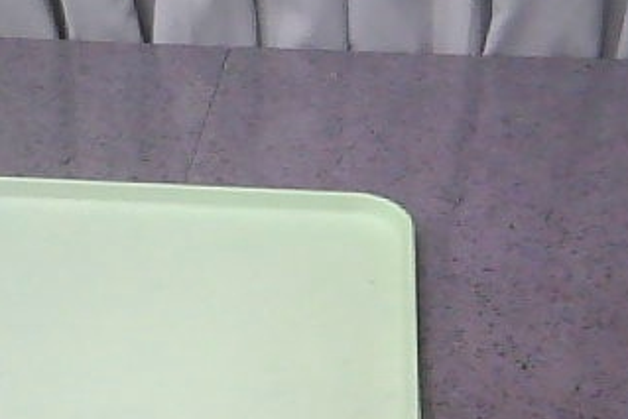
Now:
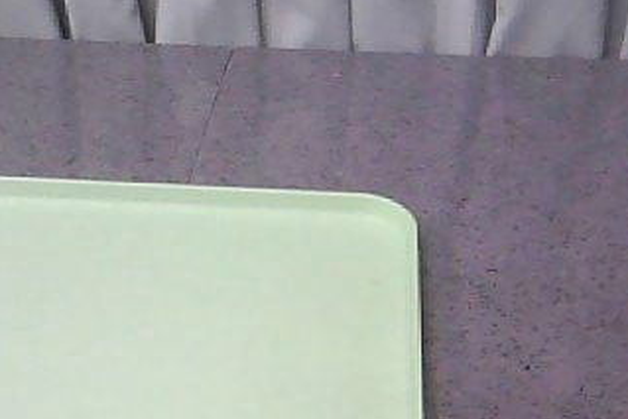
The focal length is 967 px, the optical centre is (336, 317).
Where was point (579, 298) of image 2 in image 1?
[576, 297]
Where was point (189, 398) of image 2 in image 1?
[186, 398]
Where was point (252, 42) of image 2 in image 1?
[250, 42]
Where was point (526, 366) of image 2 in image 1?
[523, 365]
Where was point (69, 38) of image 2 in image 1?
[66, 38]
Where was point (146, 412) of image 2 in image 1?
[143, 411]
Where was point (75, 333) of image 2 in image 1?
[72, 333]
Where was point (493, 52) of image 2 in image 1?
[490, 51]
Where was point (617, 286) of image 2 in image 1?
[613, 285]
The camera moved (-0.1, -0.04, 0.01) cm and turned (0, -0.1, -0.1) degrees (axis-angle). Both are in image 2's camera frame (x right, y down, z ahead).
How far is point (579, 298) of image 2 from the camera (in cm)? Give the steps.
In image 1: (576, 297)
Lens distortion: small
Without the rotation = (576, 297) rotated by (0, 0.1, 0.1) degrees = (578, 297)
Parallax in x = 578 - 579 = -1 px, too small to triangulate
Depth by eye: about 49.2 cm
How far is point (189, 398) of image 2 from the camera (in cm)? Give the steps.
In image 1: (186, 398)
Lens distortion: small
Without the rotation = (186, 398) rotated by (0, 0.1, 0.1) degrees = (188, 398)
Parallax in x = 188 - 189 = -1 px, too small to triangulate
Depth by eye: about 42.6 cm
